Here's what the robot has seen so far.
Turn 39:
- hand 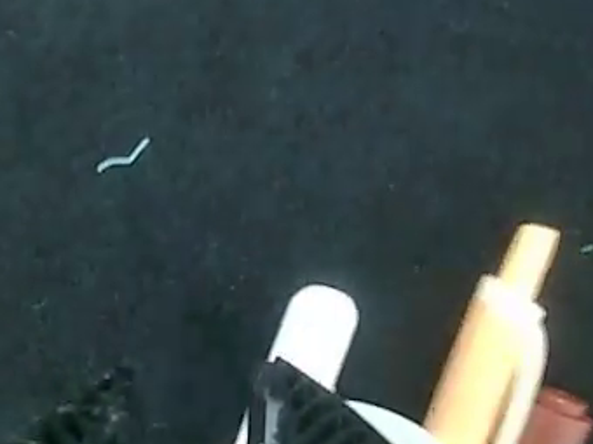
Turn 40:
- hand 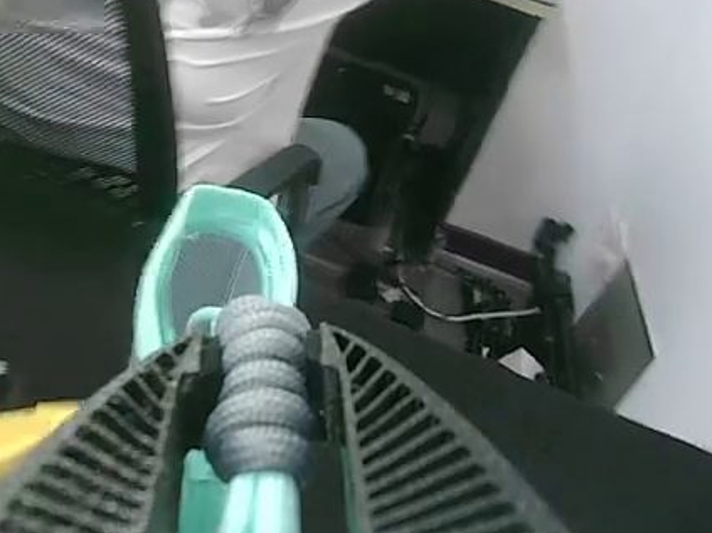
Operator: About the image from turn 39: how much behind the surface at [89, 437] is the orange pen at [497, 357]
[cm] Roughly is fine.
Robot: Approx. 3 centimetres
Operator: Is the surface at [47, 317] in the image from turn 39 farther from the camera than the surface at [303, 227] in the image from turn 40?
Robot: No
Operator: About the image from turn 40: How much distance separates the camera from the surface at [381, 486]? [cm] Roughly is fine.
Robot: Approx. 10 centimetres
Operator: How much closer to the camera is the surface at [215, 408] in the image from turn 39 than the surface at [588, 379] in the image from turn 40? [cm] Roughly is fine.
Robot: 101 centimetres
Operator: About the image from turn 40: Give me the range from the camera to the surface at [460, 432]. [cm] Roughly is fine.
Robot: Approx. 10 centimetres
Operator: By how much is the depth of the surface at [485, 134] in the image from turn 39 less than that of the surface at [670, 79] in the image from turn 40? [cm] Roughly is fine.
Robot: 102 centimetres
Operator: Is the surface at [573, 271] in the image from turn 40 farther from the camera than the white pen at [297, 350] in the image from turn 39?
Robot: Yes
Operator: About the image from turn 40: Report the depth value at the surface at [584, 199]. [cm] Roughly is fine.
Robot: Approx. 135 centimetres
